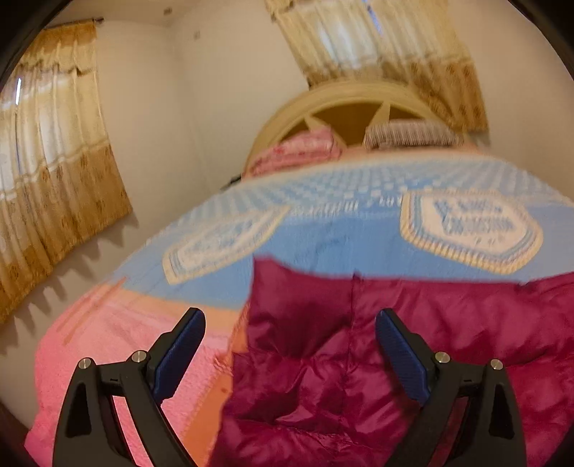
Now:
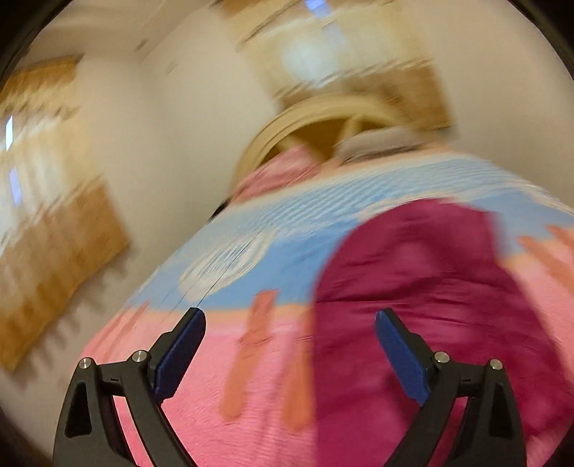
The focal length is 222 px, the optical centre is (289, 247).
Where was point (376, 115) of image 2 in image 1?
[410, 106]
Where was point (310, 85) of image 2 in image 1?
[343, 65]
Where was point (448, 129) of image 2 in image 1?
[482, 133]
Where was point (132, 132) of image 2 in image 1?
[149, 95]
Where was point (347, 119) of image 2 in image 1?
[379, 105]
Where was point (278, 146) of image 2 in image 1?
[303, 123]
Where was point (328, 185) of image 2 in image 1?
[355, 168]
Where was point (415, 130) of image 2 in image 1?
[449, 127]
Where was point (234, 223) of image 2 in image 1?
[243, 197]
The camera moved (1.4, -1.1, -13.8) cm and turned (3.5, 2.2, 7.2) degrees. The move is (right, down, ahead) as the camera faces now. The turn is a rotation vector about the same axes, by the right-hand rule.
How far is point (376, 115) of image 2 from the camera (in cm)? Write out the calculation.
Match in image 1: (410, 106)
Lens distortion: too large to triangulate
Depth ≈ 138.5 cm
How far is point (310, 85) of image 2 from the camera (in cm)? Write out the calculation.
Match in image 1: (343, 65)
Lens distortion: too large to triangulate
Depth ≈ 142.1 cm
